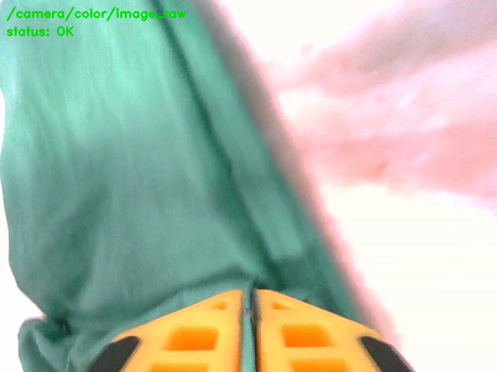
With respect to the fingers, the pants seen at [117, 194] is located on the left.
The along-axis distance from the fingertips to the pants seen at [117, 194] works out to 12.4 centimetres.
